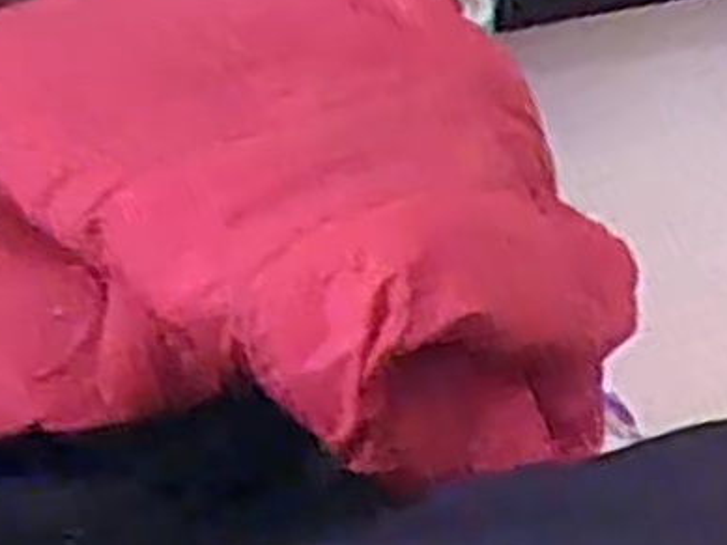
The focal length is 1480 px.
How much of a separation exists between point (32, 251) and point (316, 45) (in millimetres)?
212

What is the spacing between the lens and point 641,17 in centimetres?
242.6

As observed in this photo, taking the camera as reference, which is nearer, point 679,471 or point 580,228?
point 679,471

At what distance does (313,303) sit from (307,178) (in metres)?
0.07

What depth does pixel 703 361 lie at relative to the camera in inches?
85.04

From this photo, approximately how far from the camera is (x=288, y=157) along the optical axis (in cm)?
76.0

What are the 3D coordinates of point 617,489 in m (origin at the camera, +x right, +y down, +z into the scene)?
(0.114, 0.097, 0.660)

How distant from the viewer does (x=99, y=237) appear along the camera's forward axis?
78.5 centimetres

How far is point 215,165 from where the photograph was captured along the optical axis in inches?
29.93

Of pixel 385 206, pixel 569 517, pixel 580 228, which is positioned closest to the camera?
pixel 569 517

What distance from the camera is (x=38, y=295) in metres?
0.79

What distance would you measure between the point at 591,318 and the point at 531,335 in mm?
55

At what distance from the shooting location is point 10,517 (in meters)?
0.75

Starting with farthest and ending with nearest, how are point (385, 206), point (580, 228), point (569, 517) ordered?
point (580, 228) → point (385, 206) → point (569, 517)

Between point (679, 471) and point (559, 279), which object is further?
point (559, 279)

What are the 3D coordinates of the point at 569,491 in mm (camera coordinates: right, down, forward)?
(92, 98, 661)

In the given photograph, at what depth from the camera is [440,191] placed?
0.78 meters

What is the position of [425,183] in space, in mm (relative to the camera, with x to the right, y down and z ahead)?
(32, -46, 769)

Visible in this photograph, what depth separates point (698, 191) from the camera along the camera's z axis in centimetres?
217.9

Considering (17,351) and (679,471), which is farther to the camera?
(17,351)

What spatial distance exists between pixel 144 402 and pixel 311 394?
92 mm

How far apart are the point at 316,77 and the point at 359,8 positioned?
7.1 centimetres

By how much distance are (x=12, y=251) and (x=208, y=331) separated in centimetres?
12.1
